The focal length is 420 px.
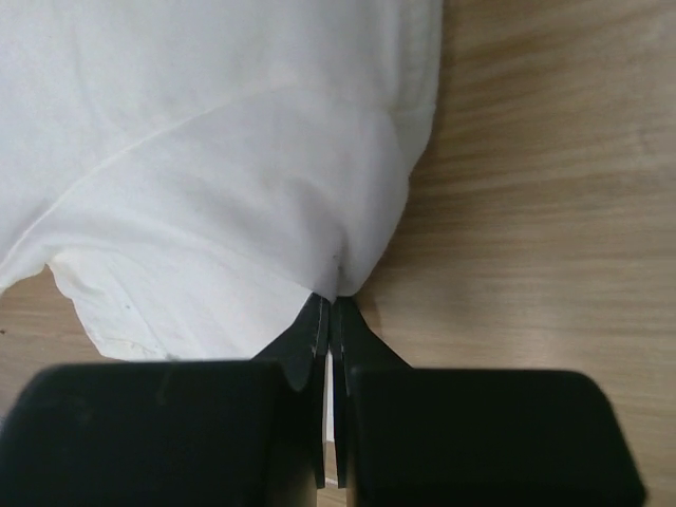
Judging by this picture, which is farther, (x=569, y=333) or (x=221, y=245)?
(x=221, y=245)

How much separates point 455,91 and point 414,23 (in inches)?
0.67

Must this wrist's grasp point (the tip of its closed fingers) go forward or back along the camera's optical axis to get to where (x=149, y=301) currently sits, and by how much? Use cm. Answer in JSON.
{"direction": "forward", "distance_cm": 5.0}

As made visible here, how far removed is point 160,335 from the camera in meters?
0.215

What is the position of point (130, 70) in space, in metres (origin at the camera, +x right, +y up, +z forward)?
(-0.064, 0.056, 0.125)

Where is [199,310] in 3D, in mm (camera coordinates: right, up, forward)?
(-64, -26, 187)

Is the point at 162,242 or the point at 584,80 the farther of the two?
the point at 162,242

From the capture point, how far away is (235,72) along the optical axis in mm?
111

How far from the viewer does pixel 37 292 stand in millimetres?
264

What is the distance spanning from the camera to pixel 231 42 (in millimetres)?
106

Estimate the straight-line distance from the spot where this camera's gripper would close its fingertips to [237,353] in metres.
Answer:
0.069

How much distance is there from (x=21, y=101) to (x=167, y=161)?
0.069 metres

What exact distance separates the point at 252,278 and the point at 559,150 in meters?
0.110

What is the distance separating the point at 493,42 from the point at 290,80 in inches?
1.94

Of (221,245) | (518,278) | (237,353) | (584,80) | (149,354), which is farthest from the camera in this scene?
(149,354)

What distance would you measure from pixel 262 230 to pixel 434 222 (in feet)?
0.190

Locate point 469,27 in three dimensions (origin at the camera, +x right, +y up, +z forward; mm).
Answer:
(27, 47, 85)

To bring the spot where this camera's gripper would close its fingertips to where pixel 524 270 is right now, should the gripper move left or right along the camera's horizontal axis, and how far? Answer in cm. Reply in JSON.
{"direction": "right", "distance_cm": 5.5}

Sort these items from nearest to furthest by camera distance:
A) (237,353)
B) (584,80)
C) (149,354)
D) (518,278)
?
(584,80), (518,278), (237,353), (149,354)

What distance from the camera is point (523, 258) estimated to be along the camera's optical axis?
11.3 centimetres

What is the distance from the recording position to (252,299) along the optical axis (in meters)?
0.165

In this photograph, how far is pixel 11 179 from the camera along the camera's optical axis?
18.6 centimetres

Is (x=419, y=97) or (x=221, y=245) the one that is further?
(x=221, y=245)

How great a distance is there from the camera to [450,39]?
3.45 inches

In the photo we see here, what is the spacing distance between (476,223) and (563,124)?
3.3 cm

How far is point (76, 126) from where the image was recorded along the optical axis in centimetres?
15.0

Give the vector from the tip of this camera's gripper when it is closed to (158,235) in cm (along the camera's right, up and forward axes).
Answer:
(-6.9, 2.5, 1.5)
